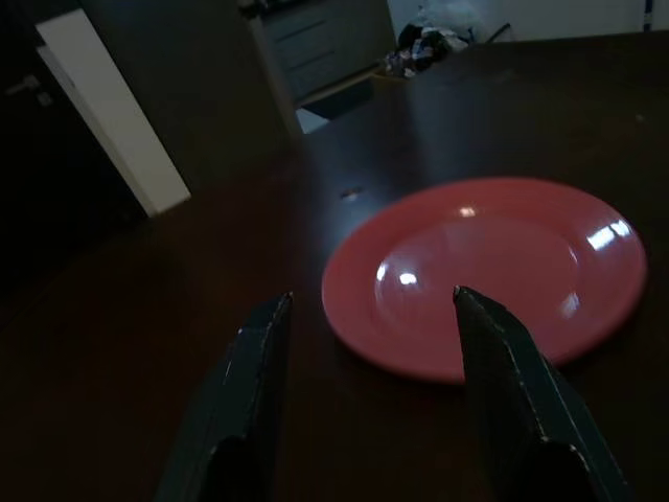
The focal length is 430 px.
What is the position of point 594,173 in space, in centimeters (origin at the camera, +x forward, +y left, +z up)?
(37.1, -22.2, 6.7)

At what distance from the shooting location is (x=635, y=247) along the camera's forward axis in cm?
25.3

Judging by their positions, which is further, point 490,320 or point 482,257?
point 482,257

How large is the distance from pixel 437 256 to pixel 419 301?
0.05 m

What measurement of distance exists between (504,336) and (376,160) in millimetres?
487

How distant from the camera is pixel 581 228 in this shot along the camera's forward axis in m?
0.29

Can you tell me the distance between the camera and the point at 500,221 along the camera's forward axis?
33.6 centimetres

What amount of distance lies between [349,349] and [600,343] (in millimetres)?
142

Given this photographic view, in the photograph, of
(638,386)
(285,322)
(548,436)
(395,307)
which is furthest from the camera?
(395,307)

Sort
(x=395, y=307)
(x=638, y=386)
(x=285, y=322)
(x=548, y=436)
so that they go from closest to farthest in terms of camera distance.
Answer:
1. (x=548, y=436)
2. (x=285, y=322)
3. (x=638, y=386)
4. (x=395, y=307)

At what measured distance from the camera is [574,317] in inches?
9.43

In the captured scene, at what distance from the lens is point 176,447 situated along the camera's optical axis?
6.6cm

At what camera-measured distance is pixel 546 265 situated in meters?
0.28

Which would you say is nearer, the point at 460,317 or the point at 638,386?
the point at 460,317

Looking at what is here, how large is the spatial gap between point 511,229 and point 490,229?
0.051 feet

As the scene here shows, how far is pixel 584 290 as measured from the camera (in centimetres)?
25.3

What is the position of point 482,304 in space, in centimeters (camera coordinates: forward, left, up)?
(9.1, -3.0, -1.2)

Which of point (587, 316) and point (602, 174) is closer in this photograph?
point (587, 316)

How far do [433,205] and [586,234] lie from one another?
12.4cm

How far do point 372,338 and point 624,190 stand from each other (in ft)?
0.77

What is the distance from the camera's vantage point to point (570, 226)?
0.973ft

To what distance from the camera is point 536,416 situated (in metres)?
0.07

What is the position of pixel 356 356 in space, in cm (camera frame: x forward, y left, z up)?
(27.0, -1.1, -6.7)
